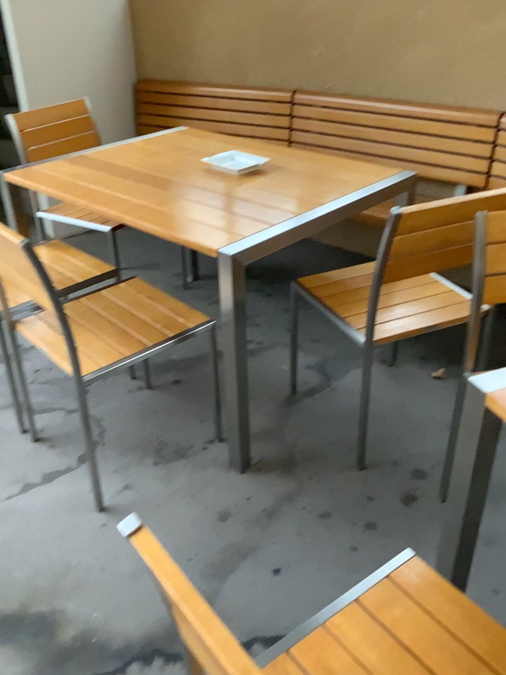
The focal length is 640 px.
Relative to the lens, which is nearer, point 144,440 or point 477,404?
point 477,404

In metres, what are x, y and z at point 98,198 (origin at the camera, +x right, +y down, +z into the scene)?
(-0.50, -0.45, 2.06)

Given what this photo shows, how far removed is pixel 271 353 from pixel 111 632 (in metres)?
1.32

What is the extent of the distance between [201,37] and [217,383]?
86.0 inches

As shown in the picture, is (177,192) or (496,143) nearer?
(177,192)

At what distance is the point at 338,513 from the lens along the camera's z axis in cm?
184

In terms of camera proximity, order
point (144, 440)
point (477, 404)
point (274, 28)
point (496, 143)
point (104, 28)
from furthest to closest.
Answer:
point (104, 28) > point (274, 28) > point (496, 143) > point (144, 440) > point (477, 404)

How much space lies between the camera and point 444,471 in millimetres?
1946

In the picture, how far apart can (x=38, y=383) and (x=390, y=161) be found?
1828mm

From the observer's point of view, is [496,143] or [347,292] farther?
[496,143]

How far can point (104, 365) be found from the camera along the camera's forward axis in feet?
5.61

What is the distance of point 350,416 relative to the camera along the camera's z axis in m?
2.26

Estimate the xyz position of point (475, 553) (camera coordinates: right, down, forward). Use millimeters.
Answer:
(583, 567, 1714)

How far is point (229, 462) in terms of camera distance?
201 centimetres

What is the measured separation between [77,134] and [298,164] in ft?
3.66

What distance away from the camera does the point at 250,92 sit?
135 inches

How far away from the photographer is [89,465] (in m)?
1.96

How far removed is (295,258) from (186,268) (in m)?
0.56

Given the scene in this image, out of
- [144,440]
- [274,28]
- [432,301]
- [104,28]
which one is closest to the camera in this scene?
[432,301]

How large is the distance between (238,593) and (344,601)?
1.97 ft

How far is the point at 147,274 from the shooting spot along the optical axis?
3184mm

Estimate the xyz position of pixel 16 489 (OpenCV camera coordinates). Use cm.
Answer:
(-72, 46, 194)

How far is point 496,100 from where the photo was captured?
2672mm
